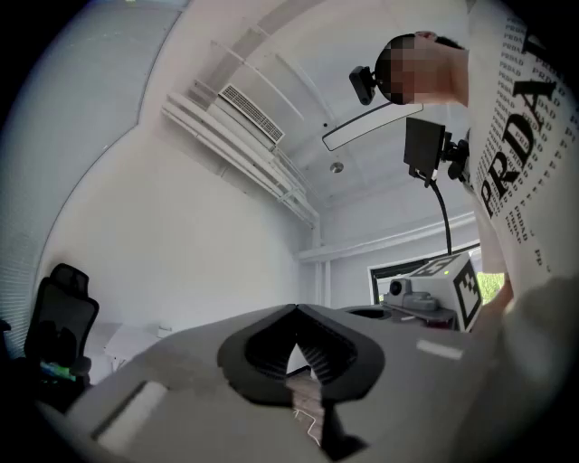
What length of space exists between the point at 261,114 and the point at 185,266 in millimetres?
1866

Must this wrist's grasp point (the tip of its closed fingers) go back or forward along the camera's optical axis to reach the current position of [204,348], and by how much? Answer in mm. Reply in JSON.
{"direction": "back", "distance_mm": 60}

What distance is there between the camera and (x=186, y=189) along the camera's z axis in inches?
52.45

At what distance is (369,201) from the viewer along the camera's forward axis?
230.3 centimetres

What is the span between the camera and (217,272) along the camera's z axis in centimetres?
140.0

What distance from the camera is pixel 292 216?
2.759m

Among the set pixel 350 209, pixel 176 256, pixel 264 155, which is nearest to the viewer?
pixel 176 256

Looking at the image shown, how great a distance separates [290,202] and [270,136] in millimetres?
1058

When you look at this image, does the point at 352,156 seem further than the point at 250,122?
Yes

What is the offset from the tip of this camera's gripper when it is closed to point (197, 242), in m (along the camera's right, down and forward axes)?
(-1.036, 0.059, 1.207)

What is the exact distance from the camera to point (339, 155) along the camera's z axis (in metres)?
2.019

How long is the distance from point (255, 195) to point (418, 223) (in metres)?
2.433

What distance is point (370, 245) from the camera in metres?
1.799

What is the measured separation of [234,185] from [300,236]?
157.9 centimetres

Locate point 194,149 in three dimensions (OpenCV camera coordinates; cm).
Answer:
(-133.6, -114.6, 147.9)

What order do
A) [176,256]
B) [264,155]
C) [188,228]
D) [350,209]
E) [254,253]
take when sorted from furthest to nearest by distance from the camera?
[350,209] > [254,253] > [264,155] > [188,228] > [176,256]

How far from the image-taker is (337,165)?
1785 mm

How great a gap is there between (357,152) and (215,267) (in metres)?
2.599

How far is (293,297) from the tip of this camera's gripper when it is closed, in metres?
2.312

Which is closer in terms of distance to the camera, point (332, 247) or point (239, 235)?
point (239, 235)

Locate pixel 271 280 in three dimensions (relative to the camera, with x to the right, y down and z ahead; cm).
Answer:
(-29.7, 71.6, 194.7)

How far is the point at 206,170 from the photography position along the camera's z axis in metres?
1.575

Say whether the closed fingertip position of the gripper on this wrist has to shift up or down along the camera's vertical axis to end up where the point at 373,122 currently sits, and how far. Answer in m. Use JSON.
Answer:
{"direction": "up", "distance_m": 1.222}

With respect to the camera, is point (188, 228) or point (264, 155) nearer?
point (188, 228)

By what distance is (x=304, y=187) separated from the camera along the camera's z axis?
2.388 meters

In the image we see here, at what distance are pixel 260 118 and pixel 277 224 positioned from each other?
159.1cm

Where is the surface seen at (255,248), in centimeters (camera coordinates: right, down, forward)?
(-51.4, 22.2, 188.5)
